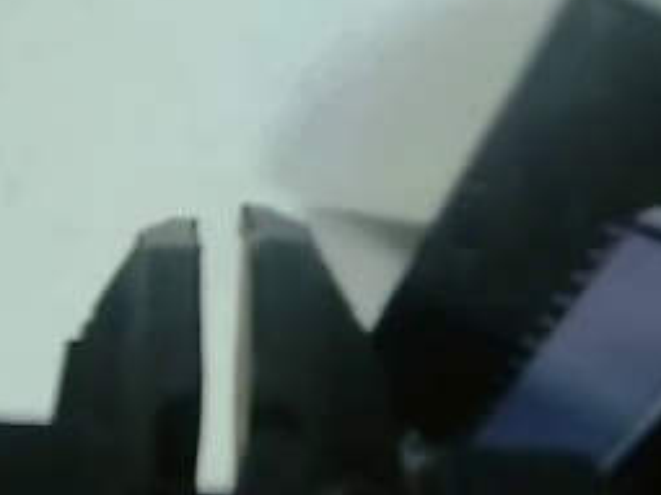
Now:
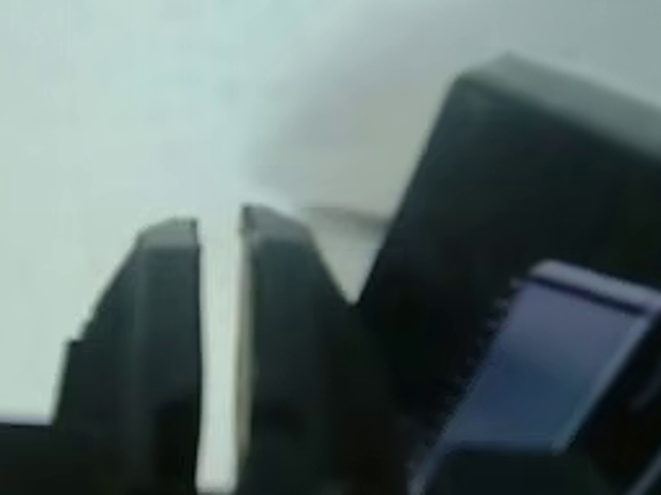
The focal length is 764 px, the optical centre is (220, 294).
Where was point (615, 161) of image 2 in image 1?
moved
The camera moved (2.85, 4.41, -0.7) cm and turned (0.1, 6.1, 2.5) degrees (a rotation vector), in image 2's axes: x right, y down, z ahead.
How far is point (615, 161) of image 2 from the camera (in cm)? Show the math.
In image 1: it moved, so can't triangulate
Depth by eye ≈ 8.5 cm
